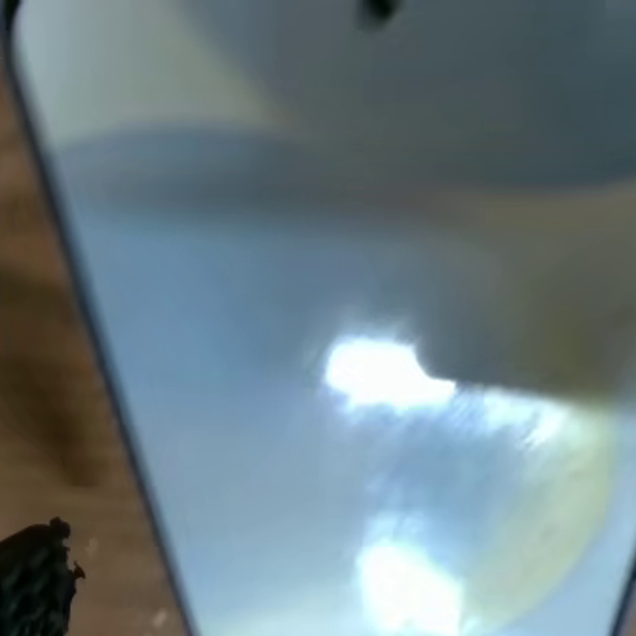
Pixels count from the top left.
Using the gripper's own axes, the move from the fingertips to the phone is one centimetre right, six centimetres up and one centimetre back.
